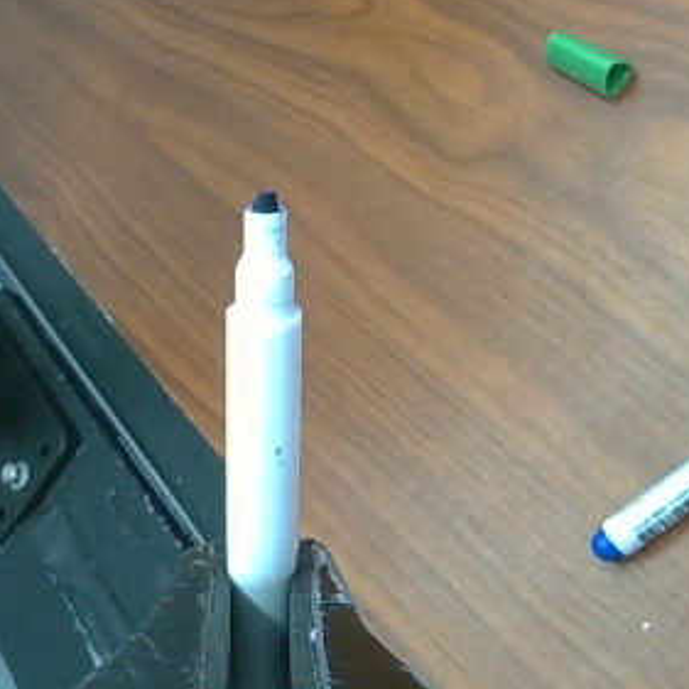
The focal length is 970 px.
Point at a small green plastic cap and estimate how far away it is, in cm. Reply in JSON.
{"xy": [577, 57], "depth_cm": 32.5}
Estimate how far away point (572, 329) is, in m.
0.31
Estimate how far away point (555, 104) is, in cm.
33.8
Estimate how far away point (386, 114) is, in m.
0.39
